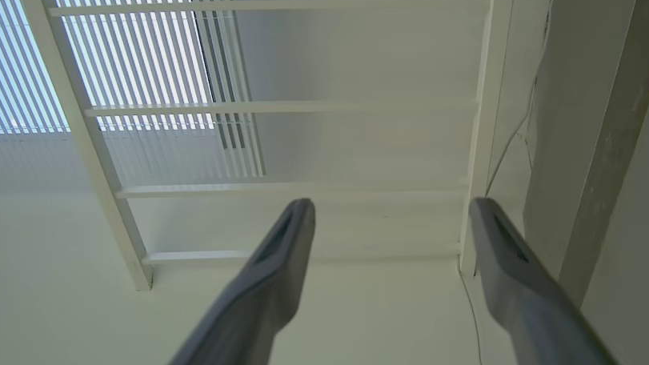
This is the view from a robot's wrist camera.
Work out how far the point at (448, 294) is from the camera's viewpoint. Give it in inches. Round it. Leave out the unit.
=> 38
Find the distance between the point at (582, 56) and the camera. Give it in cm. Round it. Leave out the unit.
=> 68
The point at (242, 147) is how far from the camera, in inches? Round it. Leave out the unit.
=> 42
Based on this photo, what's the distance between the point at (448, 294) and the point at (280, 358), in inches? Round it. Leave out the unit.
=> 18
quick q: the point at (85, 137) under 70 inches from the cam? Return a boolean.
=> True
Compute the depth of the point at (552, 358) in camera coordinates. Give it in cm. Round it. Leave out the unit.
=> 6
